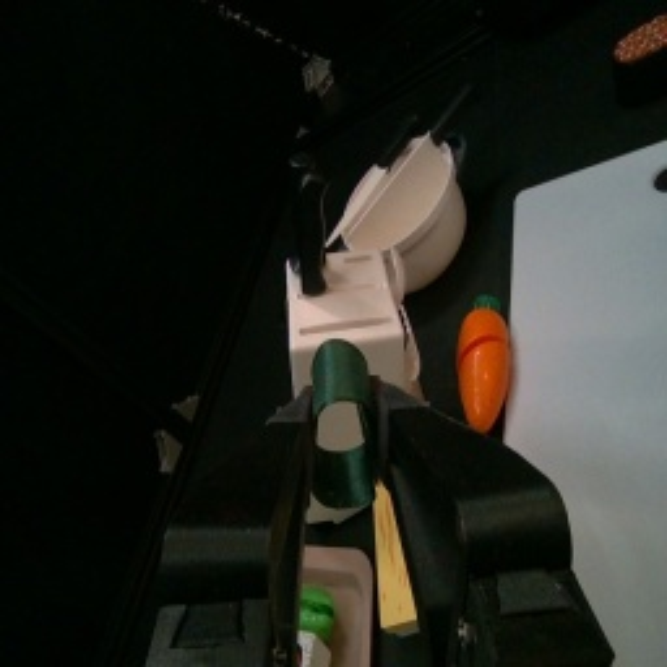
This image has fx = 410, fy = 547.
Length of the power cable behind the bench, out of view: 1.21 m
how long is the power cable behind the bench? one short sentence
The power cable is 1.21 m long.
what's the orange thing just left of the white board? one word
Carrot
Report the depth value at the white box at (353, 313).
239 millimetres
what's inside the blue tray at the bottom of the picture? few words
Tray's pinkish, not blue; something green inside
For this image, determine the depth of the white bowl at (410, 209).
387 millimetres
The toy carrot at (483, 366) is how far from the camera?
280 millimetres
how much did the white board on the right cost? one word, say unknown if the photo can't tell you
Unknown
